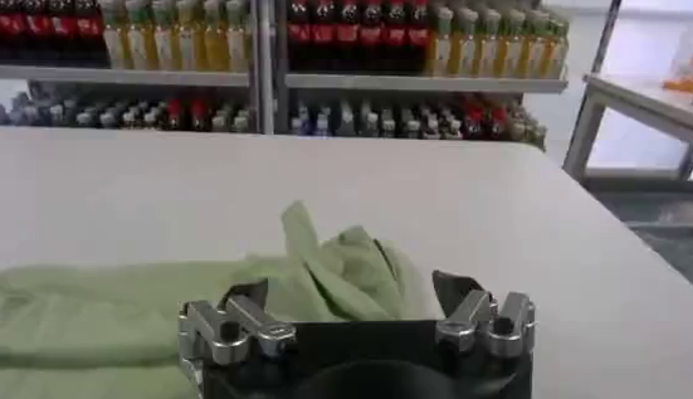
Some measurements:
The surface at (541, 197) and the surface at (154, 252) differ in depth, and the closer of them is the surface at (154, 252).
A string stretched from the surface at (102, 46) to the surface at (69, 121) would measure 10.9 inches.
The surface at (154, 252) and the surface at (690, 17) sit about 95.6 inches from each other.
